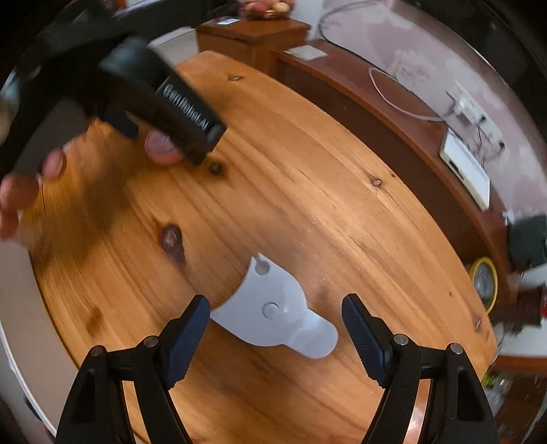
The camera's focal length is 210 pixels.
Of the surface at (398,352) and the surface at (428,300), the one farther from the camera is the surface at (428,300).
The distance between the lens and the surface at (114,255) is 13.8 cm.
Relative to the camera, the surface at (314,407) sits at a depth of 12.8 cm.
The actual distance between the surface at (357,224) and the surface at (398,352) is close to 11.7 cm.
